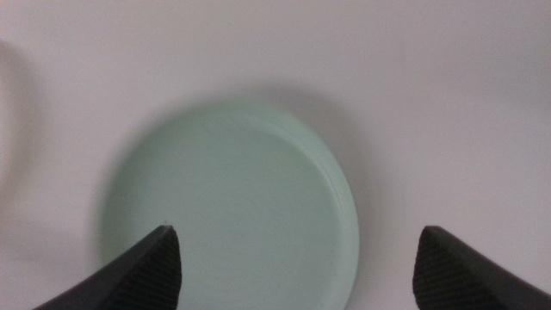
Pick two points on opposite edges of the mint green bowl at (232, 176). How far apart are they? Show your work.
True size ≈ 18.0 cm
Edges: (105, 204), (353, 204)
Size in the image = 353 - 105 = 248 px
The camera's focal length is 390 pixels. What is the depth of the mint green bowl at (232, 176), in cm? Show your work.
Distance from the camera = focal length · true size / size in the image = 390 · 18.0 / 248 = 28.3 cm
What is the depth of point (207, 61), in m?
0.305
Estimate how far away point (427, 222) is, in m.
0.248
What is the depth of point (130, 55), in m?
0.320
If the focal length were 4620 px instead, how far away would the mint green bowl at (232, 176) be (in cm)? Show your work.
Distance from the camera = focal length · true size / size in the image = 4620 · 18.0 / 248 = 335.3 cm
